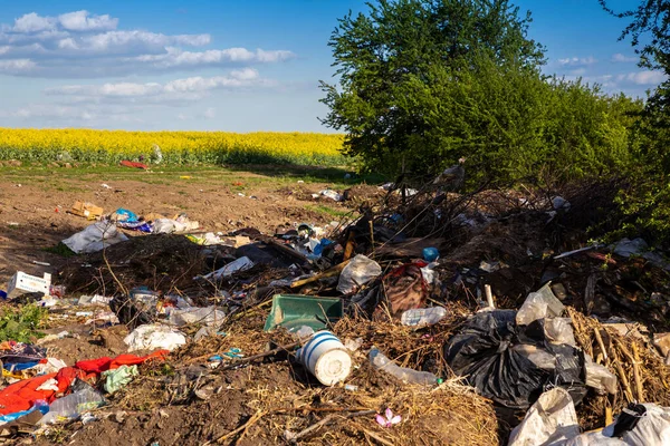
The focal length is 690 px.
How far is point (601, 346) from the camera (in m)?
4.402
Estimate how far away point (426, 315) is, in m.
5.230
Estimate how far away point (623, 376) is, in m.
4.236
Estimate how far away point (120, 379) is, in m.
4.719
